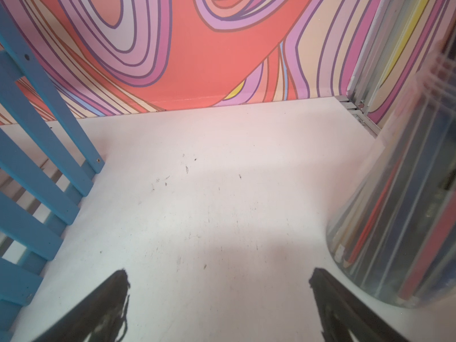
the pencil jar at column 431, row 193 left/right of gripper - right
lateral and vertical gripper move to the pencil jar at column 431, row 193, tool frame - 113 millimetres right, 31 millimetres up
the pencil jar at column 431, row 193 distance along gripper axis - 27 millimetres
